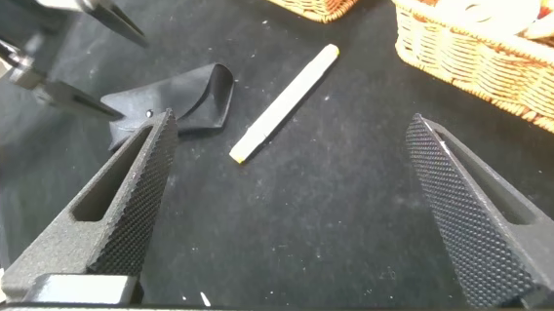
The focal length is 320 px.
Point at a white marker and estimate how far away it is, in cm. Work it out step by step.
Position in the image: (312, 72)
Opposite edges: (234, 159), (335, 47)
Span in the image = √((335 - 234)² + (159 - 47)²) = 151 px
True span ≈ 15.3 cm
Depth = focal length × true span / span in the image = 320 × 15.3 / 151 = 32.4 cm
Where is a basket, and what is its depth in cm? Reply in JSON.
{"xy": [516, 71], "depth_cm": 20.8}
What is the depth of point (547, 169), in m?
0.21
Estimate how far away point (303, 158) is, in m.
0.29
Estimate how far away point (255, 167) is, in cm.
30.4
